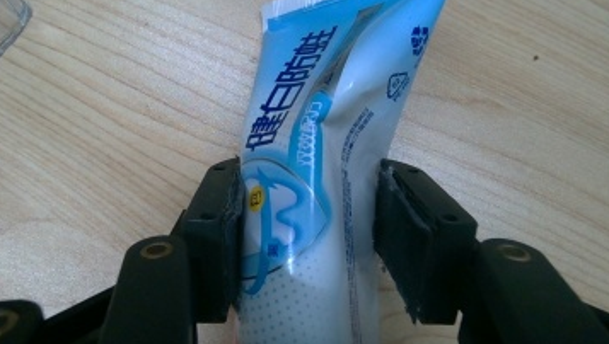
- Looking at this photo, what's the depth of the point at <527, 206> in cm?
- 12.2cm
- Looking at this photo, what's the depth of the point at <446, 181> in cm?
- 12.0cm
- Looking at this photo, what's the depth of the point at <237, 210> in cm?
- 7.4cm
- Looking at this photo, what's the depth of the point at <570, 34> in cm?
- 13.5cm
- Looking at this photo, what's the depth of the point at <164, 145> in cm?
- 11.1cm
- Looking at this photo, what's the depth of the point at <548, 96> in cm?
- 12.9cm
